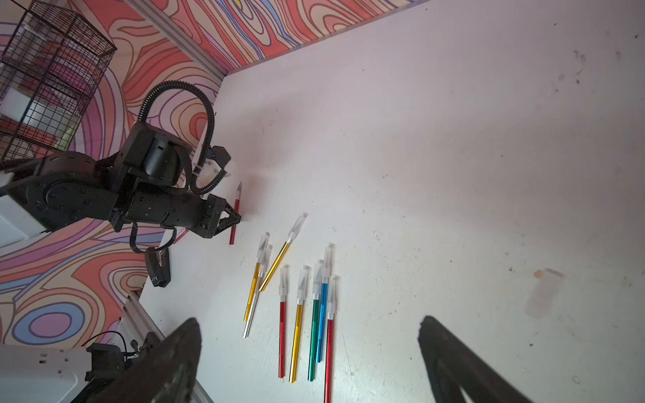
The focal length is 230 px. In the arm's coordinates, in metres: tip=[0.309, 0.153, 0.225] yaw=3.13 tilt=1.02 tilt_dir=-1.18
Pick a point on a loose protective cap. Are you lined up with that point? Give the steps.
Loose protective cap: at (543, 293)
Going straight down, the gripper lands at: (411, 321)
Error right in the image ≈ 0.120 m
Error up in the image ≈ 0.023 m
Image right, in the arm's axes = (cos(yaw), sin(yaw)) = (cos(3.13), sin(3.13)) = (-1.000, 0.012)
Image up, in the arm's axes = (-sin(yaw), cos(yaw)) = (-0.012, -1.000)
Move = error right × image right + error up × image up = 0.120 × (-1.000, 0.012) + 0.023 × (-0.012, -1.000) = (-0.120, -0.022) m
Target = tip + move = (0.309, 0.153) + (-0.120, -0.022) = (0.189, 0.131) m
Distance to move = √((-0.120)² + (-0.022)²) = 0.122 m
Lined up (within 0.02 m)? 0.122 ≥ 0.02, so no
